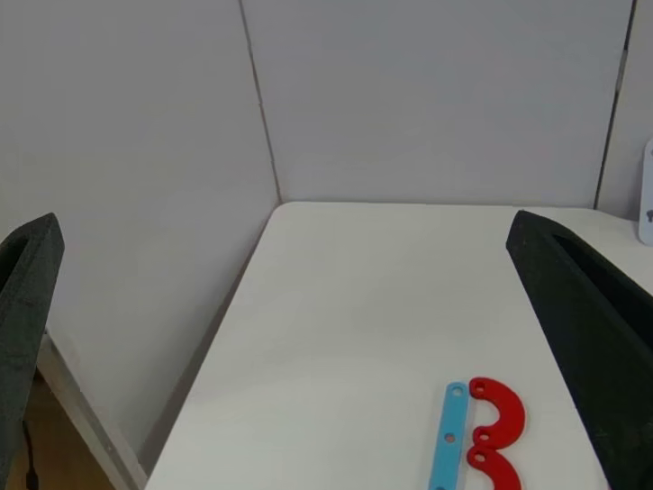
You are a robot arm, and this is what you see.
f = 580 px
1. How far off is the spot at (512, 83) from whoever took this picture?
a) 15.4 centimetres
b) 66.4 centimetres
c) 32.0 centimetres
b) 66.4 centimetres
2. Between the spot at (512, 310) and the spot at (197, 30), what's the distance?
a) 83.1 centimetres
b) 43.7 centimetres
b) 43.7 centimetres
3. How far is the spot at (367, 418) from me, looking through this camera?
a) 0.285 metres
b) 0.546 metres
b) 0.546 metres
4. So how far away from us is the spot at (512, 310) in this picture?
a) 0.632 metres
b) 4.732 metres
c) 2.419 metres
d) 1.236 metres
a) 0.632 metres
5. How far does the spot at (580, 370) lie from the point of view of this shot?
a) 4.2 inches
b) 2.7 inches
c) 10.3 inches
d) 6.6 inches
a) 4.2 inches
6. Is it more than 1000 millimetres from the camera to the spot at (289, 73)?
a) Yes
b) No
b) No
